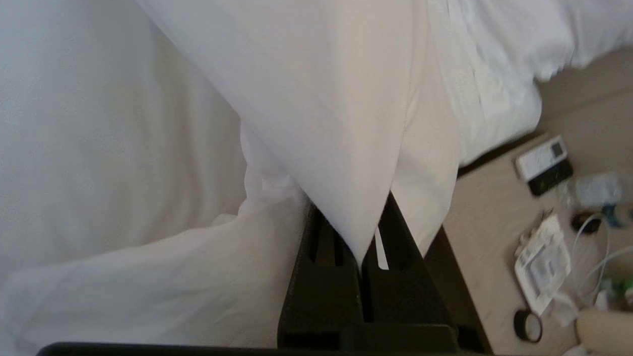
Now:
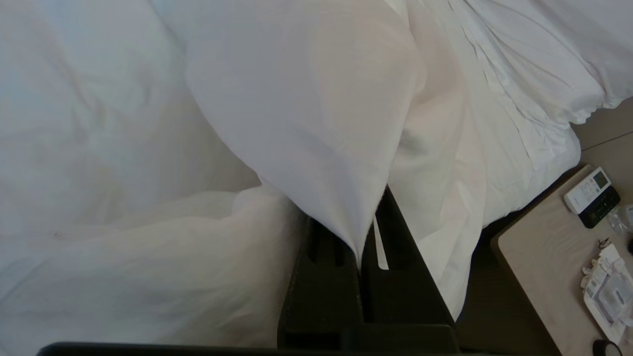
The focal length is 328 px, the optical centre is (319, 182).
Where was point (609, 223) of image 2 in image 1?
[557, 196]
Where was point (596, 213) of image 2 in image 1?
[545, 182]
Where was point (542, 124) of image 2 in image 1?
[502, 70]
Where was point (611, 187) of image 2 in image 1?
[566, 159]
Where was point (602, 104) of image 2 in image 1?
[571, 59]
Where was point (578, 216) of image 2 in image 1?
[527, 183]
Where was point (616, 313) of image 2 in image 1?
[544, 285]
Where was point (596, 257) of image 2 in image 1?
[537, 227]
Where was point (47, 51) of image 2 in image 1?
out of view
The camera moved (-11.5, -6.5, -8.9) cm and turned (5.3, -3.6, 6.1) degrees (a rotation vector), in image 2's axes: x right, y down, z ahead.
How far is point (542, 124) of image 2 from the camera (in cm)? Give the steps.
Same point in image 1: (502, 70)
Lens distortion: small
With the camera's turn undone = (502, 70) rotated by (-5.3, 3.6, -6.1) degrees = (512, 80)
Parallax in y = 80 − 124 = -44 px
Pixels from centre = 80 − 182 = -102 px
Depth = (focal length × move down − pixels from centre × move ahead) / parallax = (328 × (-6.5) − (-102) × (-8.9)) / (-44) = (-2132 − 907.8) / (-44) = -3039.8 / (-44) = 69.1 cm
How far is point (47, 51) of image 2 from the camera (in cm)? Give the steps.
Same point in image 1: out of view, so can't triangulate
Depth ≈ 32.4 cm
